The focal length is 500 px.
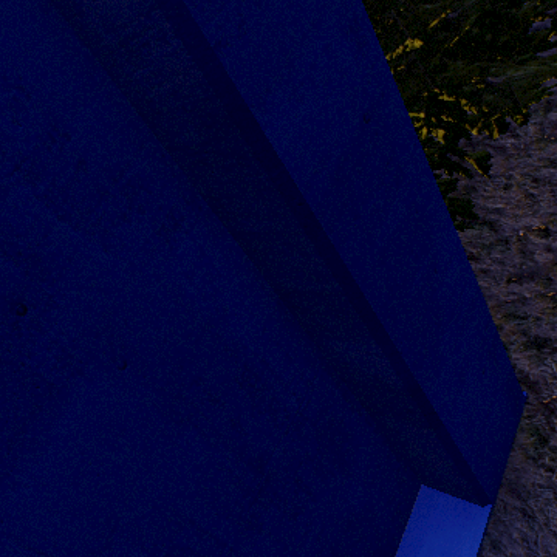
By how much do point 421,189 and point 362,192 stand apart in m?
0.57

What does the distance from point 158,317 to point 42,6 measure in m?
1.26

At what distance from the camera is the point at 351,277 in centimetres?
232

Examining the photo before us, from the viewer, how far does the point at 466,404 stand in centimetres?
340

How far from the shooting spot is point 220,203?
7.30 feet

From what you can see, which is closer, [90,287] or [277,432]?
[90,287]

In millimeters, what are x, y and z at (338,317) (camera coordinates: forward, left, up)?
(2581, -283, -199)

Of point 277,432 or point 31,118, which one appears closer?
point 31,118

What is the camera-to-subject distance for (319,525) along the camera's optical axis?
3119mm

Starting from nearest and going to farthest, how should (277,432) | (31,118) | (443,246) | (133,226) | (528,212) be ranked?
(31,118) → (133,226) → (277,432) → (443,246) → (528,212)

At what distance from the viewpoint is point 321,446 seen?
3083 millimetres

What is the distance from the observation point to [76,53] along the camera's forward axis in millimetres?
1749

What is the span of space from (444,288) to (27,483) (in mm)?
2407

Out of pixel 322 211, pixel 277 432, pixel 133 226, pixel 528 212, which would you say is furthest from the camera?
pixel 528 212

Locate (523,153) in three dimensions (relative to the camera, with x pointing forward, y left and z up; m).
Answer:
(6.23, -2.77, 1.44)

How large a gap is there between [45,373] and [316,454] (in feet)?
6.07

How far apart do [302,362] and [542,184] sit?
4.18 metres

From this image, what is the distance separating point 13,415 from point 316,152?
5.03 ft

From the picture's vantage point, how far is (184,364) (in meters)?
2.23

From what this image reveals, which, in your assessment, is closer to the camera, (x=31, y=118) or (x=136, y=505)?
(x=31, y=118)

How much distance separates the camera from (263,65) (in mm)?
1797

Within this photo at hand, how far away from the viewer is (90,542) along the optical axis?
1899 mm

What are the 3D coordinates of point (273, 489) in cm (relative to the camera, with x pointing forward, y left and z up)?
(276, 5, -117)
